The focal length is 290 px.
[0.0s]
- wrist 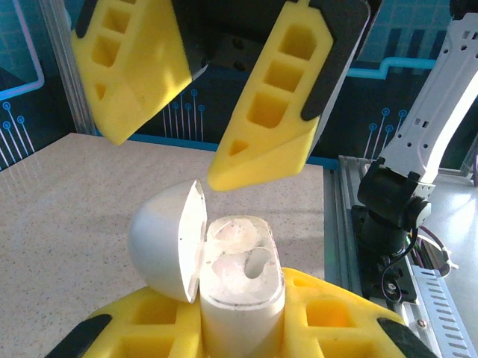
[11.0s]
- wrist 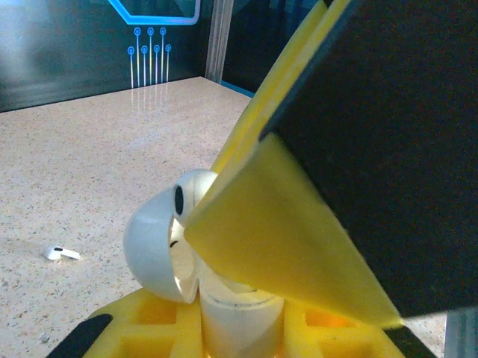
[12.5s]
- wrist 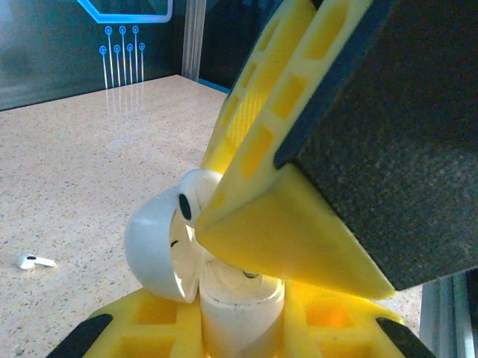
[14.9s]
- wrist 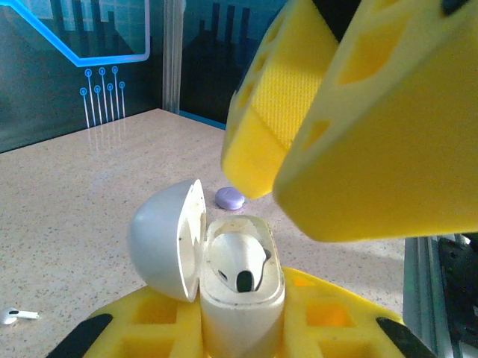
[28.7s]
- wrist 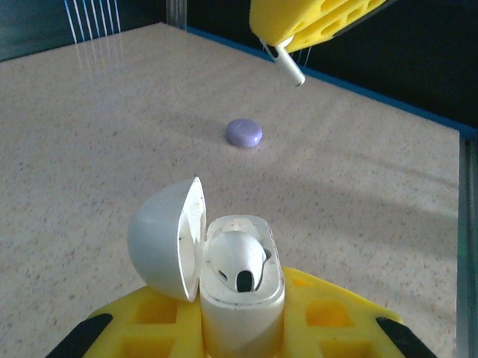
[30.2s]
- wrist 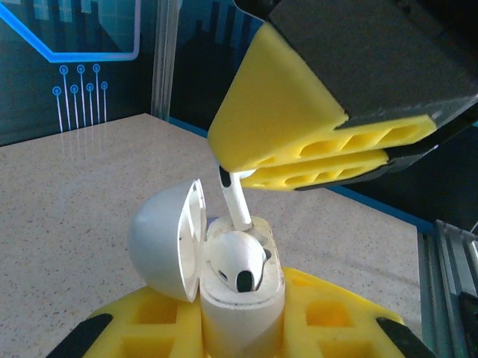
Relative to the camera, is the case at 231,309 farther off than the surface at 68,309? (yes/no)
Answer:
No.
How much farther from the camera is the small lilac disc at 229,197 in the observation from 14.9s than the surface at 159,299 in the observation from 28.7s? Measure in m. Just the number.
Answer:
0.416
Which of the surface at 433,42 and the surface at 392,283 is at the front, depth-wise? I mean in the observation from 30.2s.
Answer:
surface at 433,42
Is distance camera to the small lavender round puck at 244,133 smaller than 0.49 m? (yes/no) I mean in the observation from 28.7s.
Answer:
Yes.
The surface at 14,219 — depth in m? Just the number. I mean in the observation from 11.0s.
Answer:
0.319
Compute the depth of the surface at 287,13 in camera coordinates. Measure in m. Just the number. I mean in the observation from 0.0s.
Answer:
0.089
